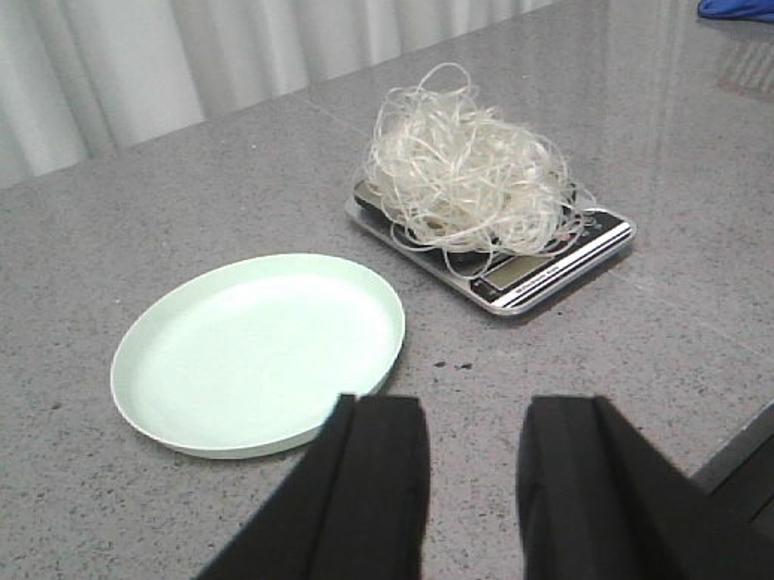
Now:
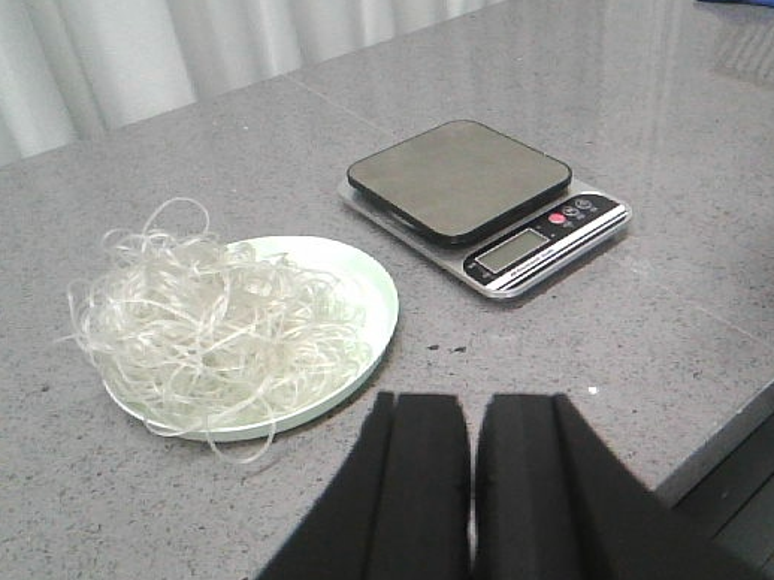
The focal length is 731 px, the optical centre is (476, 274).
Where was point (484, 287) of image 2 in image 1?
[490, 304]
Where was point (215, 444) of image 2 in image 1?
[224, 461]
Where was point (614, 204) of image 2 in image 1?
[619, 220]
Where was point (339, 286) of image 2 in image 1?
[347, 303]
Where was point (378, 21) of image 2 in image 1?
[384, 39]
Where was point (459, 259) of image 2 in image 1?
[465, 276]
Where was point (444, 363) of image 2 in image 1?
[450, 380]
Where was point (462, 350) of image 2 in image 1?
[468, 367]
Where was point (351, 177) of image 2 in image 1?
[357, 195]
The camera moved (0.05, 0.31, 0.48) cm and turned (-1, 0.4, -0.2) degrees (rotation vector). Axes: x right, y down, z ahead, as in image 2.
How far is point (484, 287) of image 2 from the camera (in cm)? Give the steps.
Match in image 1: (490, 304)
Lens distortion: small
Without the rotation = (490, 304) rotated by (1, -0.4, 0.2) degrees = (485, 291)
Disparity in y = 291 - 287 = 4 px, too small to triangulate
Estimated depth: about 48.0 cm
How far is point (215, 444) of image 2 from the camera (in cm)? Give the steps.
Match in image 1: (224, 461)
Lens distortion: small
Without the rotation = (224, 461) rotated by (1, -0.4, 0.2) degrees = (219, 447)
Disparity in x = 219 - 215 = 4 px, too small to triangulate
Estimated depth: about 41.5 cm
